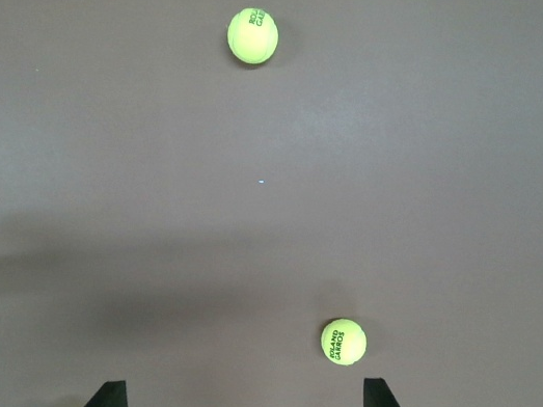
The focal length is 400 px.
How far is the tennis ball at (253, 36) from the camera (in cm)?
53.6
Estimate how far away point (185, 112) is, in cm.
59.3
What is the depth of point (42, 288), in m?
0.639
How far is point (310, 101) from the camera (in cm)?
59.0
